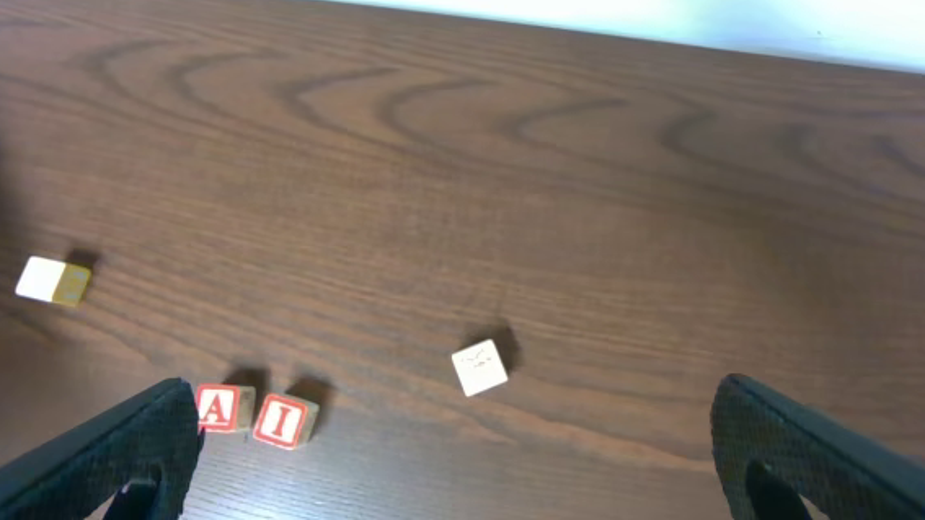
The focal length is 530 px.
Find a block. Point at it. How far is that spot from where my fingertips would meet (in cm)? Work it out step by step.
Where the fingertips would meet: pixel (445, 418), depth ~ 9.5 cm
Block: pixel (478, 364), depth ~ 36.4 cm
Ahead = object depth - fingertip depth = 36.4 - 9.5 = 26.9 cm
Right of the fingertips ~ 2.2 cm
Down from the fingertips ~ 6.2 cm
Straight-line distance = sqrt(ahead**2 + right**2 + down**2) = sqrt(26.9**2 + 2.2**2 + 6.2**2) = 27.7 cm
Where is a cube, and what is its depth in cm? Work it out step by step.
Pixel: (286, 419)
Edges: (261, 413), (310, 429)
Apparent size = sqrt((310 - 261)**2 + (429 - 413)**2) = 52 px
True size ~ 3.6 cm
Distance = focal length * true size / apparent size = 530 * 3.6 / 52 = 36.7 cm
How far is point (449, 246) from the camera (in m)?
0.421
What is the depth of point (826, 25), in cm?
43.7
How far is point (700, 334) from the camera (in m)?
0.388
